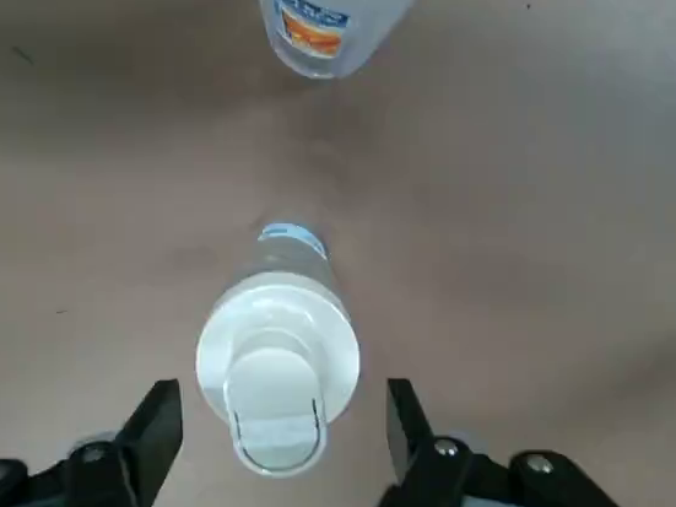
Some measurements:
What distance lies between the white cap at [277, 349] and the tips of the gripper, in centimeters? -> approx. 2.5 cm
